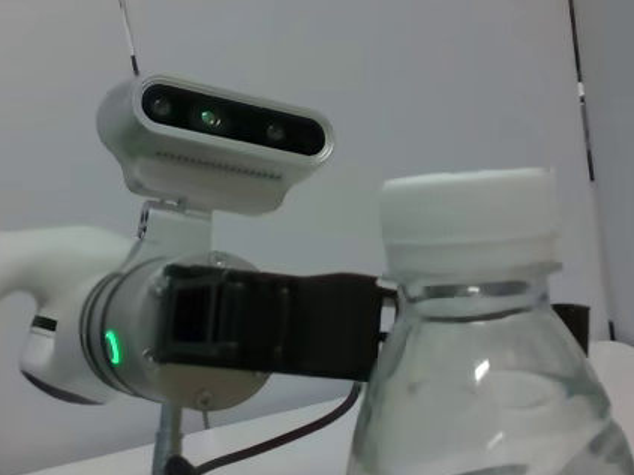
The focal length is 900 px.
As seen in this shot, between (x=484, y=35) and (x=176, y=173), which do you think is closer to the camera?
(x=176, y=173)

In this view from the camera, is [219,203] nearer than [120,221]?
Yes

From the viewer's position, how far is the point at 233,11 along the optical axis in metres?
0.790

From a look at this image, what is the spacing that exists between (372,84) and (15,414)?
0.433 m

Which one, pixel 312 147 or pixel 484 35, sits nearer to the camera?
pixel 312 147

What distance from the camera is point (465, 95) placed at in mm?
845

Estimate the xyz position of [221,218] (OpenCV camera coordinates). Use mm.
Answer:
(-87, -18, 821)

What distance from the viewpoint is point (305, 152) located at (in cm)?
39.3

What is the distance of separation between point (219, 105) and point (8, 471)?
0.545 m

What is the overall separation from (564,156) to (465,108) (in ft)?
0.357

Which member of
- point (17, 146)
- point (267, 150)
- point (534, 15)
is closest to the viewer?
point (267, 150)

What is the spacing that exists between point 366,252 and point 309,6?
230 mm

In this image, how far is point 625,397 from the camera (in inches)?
29.53

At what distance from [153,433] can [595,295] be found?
442mm

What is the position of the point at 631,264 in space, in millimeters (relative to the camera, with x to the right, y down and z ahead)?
(285, 24, 845)

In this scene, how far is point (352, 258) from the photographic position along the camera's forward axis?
0.849m

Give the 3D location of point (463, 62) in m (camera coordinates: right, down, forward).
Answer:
(0.135, -0.161, 0.840)

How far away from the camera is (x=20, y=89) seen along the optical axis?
0.757 metres

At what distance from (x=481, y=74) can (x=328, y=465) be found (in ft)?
1.254

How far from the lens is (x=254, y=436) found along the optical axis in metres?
0.786

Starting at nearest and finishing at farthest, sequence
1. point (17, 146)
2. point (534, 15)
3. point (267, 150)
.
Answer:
point (267, 150), point (17, 146), point (534, 15)

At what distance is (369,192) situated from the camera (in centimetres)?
84.2

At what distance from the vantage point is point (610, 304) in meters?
0.896
